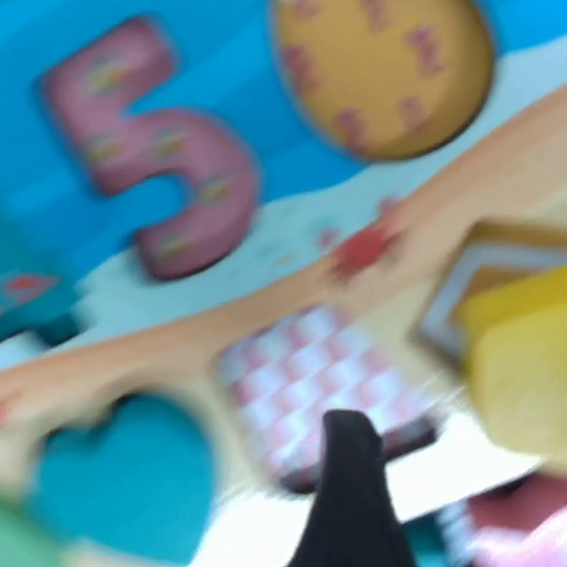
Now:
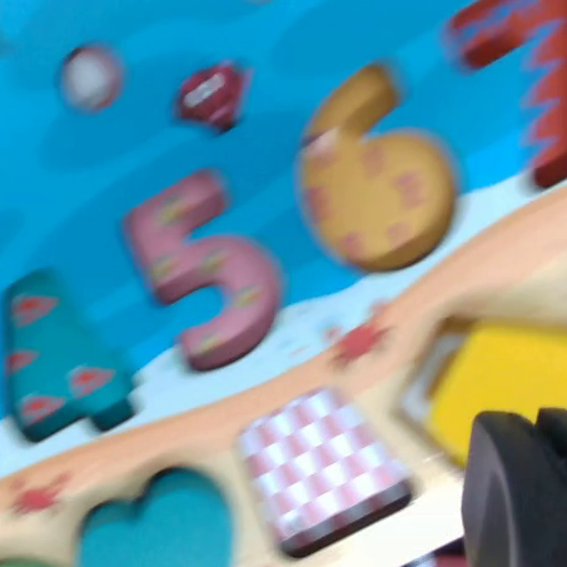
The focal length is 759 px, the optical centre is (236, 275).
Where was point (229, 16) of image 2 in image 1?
out of view
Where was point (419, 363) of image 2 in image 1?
[442, 277]
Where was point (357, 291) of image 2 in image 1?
[357, 185]
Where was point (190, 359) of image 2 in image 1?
[149, 266]
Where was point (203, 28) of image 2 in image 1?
out of view
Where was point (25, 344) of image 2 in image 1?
out of view
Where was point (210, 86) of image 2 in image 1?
out of view
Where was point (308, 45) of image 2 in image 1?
out of view
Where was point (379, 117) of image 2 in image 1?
out of view
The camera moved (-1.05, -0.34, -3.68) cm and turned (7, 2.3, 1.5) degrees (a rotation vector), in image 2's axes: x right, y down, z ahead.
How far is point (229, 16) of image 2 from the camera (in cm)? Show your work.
In image 1: out of view, so can't triangulate
Depth by eye ≈ 14.8 cm
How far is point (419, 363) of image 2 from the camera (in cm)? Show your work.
In image 1: (442, 277)
Lens distortion: small
Corrected for the turn = (442, 277) rotated by (-7, -2.3, -1.5) degrees = (412, 365)
Shift in x = 412 - 419 = -7 px, too small to triangulate
Depth by eye ≈ 16.3 cm
